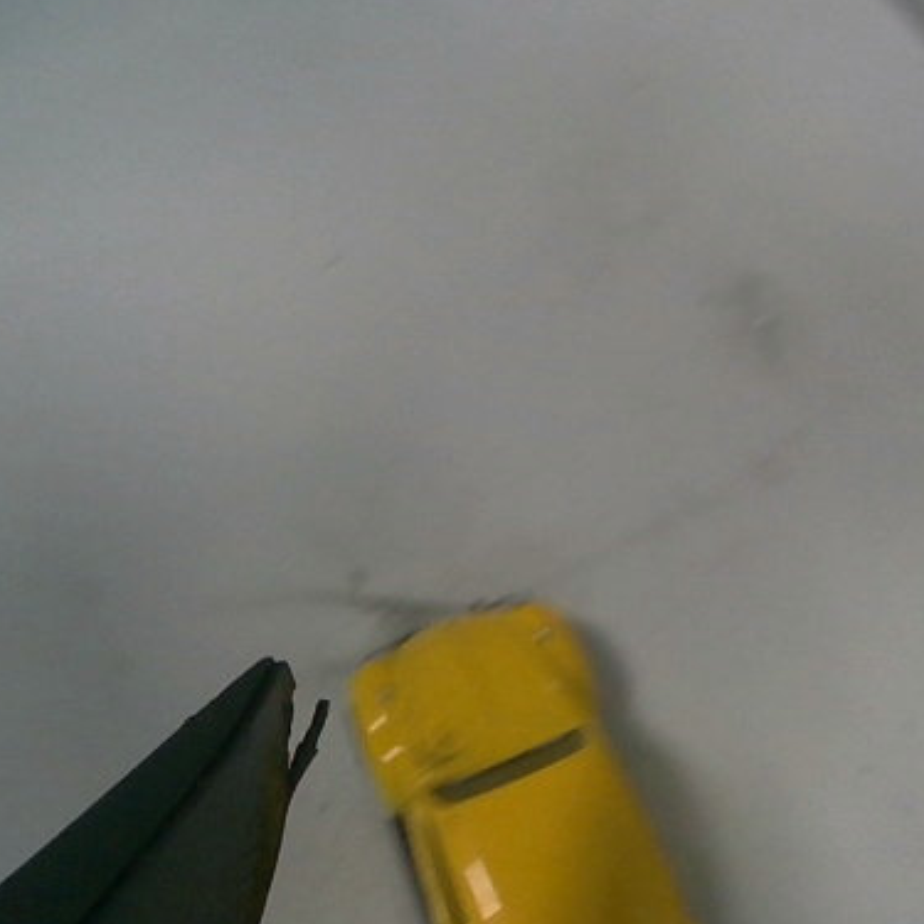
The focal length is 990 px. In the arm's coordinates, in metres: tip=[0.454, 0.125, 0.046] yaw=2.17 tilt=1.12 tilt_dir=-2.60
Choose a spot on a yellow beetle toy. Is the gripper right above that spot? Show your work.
Yellow beetle toy: pixel (521, 829)
Spot straight below the gripper: (563, 838)
Gap right in the picture ≈ -0.007 m
Gap up in the picture ≈ 0.001 m
Picture right, in the arm's axes = (cos(yaw), sin(yaw)) = (cos(2.17), sin(2.17)) = (-0.564, 0.826)
Picture up, in the arm's axes = (-sin(yaw), cos(yaw)) = (-0.826, -0.564)
Move = gap right × picture right + gap up × picture up = -0.007 × (-0.564, 0.826) + 0.001 × (-0.826, -0.564) = (0.003, -0.006) m
Target = tip + move = (0.454, 0.125) + (0.003, -0.006) = (0.457, 0.119) m
Distance to move = √(0.003² + (-0.006)²) = 0.007 m
Lined up (within 0.02 m)? 0.007 < 0.02, so yes
